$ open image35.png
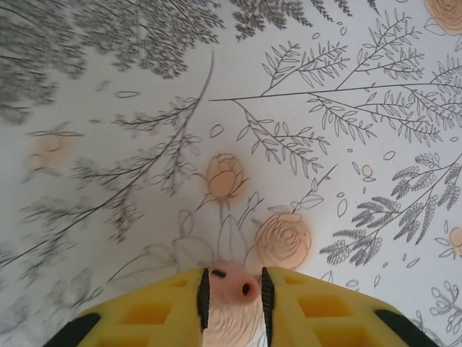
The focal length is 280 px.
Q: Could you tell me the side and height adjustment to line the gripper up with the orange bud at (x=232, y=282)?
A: left by 0.0 inches and down by 0.7 inches
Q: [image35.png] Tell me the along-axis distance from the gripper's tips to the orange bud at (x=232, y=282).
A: 0.6 inches
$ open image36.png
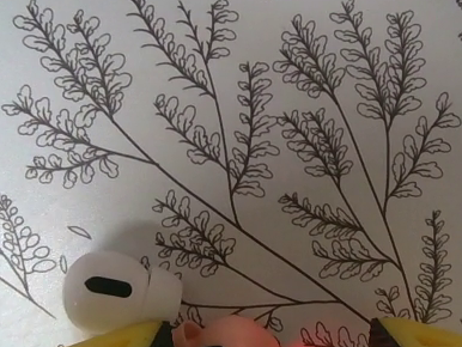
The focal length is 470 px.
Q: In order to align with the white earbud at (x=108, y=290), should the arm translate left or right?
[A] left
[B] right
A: A
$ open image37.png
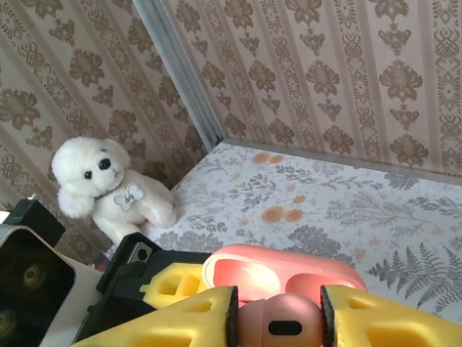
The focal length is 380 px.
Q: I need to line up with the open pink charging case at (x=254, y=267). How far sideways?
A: left by 0.3 inches
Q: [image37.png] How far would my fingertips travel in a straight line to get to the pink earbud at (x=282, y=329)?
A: 0.4 inches
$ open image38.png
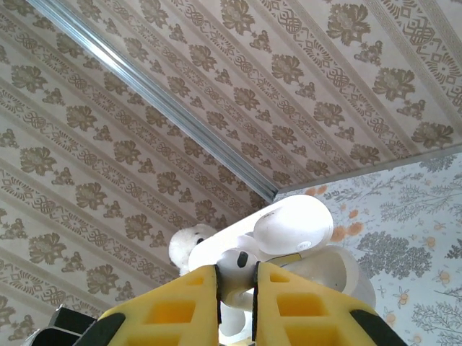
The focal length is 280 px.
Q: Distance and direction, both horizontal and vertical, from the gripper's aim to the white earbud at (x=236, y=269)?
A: left by 0.0 inches and up by 0.3 inches
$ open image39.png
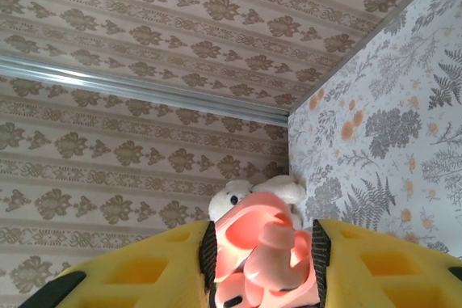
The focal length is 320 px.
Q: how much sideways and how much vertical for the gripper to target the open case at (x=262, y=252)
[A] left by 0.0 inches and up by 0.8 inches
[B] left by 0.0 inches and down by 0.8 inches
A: B
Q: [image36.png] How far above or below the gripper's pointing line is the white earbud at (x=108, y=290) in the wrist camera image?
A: up by 0.5 inches
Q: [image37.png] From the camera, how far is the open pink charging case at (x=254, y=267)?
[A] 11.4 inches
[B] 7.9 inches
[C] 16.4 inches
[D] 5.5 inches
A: D
